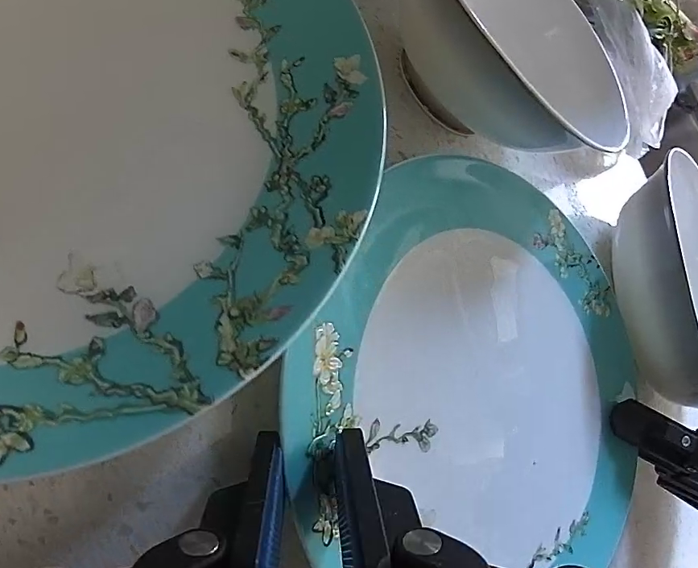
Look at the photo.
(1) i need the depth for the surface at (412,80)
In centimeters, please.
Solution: 19.9 centimeters
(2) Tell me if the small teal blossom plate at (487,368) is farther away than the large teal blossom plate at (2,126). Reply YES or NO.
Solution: YES
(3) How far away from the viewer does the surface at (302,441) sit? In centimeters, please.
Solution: 11.3 centimeters
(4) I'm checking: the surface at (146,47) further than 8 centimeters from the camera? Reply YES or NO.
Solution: YES
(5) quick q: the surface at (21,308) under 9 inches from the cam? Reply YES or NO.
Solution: YES
